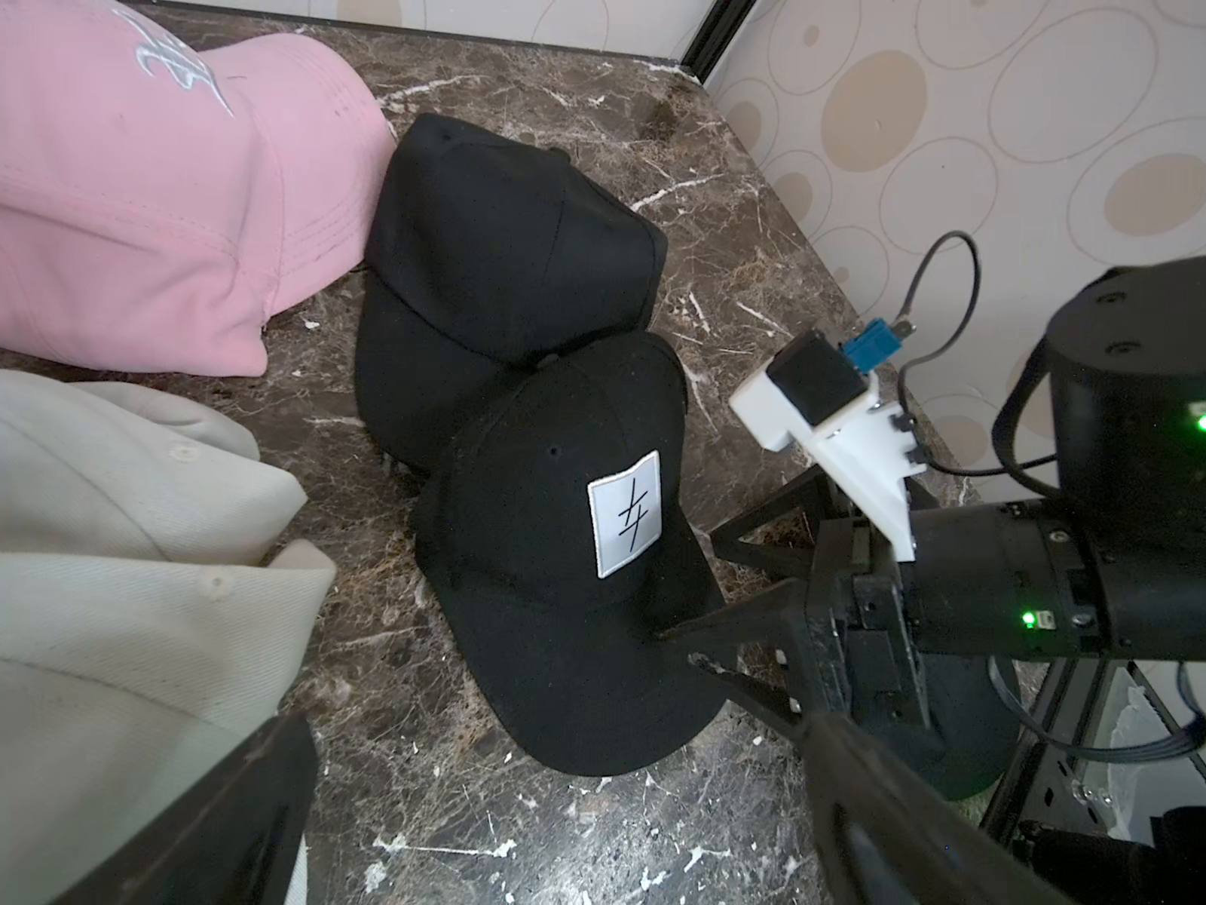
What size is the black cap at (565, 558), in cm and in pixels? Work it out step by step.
Physical size ≈ 19.1 cm
Edges: (534, 374), (602, 774)
Size in the image = √((602 - 534)² + (774 - 374)²) = 406 px
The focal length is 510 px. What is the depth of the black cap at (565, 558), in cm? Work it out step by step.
Distance from the camera = focal length · physical size / size in the image = 510 · 19.1 / 406 = 24.0 cm
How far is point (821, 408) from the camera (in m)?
0.203
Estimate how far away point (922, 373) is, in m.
0.589
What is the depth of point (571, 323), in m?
0.326
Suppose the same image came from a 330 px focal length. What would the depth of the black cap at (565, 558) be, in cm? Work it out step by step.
Distance from the camera = focal length · physical size / size in the image = 330 · 19.1 / 406 = 15.5 cm
